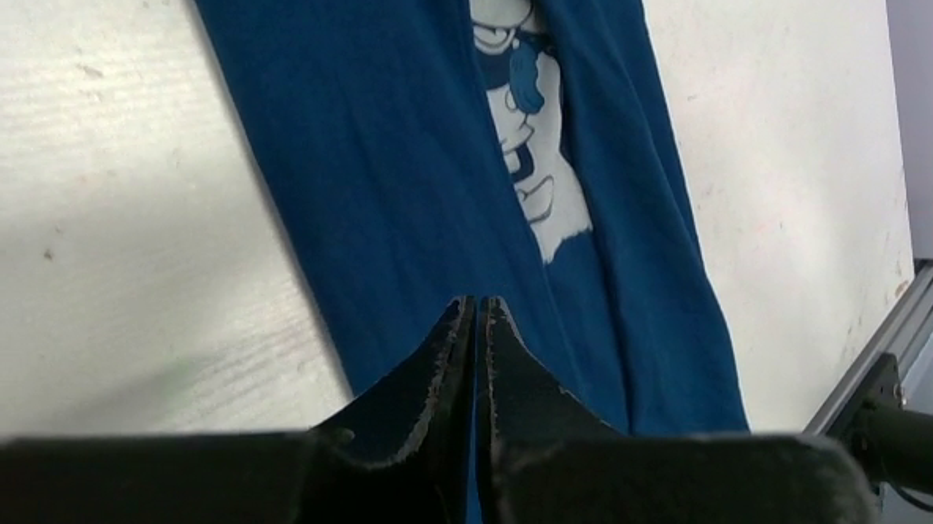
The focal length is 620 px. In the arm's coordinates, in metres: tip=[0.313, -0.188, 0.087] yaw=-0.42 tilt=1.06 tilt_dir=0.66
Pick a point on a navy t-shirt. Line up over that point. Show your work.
Navy t-shirt: at (364, 57)
Where the gripper would land: (342, 282)
Gap right in the image ≈ 0.005 m
Gap up in the image ≈ 0.075 m
Image right, in the arm's axes = (cos(yaw), sin(yaw)) = (cos(-0.42), sin(-0.42)) = (0.913, -0.408)
Image up, in the arm's axes = (-sin(yaw), cos(yaw)) = (0.408, 0.913)
Move = gap right × image right + gap up × image up = 0.005 × (0.913, -0.408) + 0.075 × (0.408, 0.913) = (0.035, 0.066) m
Goal = tip + move = (0.313, -0.188) + (0.035, 0.066) = (0.348, -0.122) m
Length of the move = √(0.035² + 0.066²) = 0.075 m
Lined up already (within 0.02 m)? 0.075 ≥ 0.02, so no
